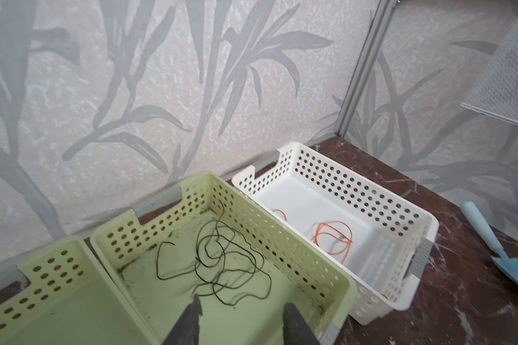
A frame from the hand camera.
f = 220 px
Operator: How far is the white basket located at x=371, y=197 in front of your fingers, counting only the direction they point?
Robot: 323 mm
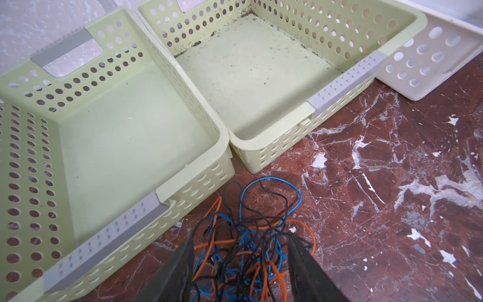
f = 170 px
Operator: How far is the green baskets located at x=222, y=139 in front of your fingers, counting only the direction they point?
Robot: 51 mm
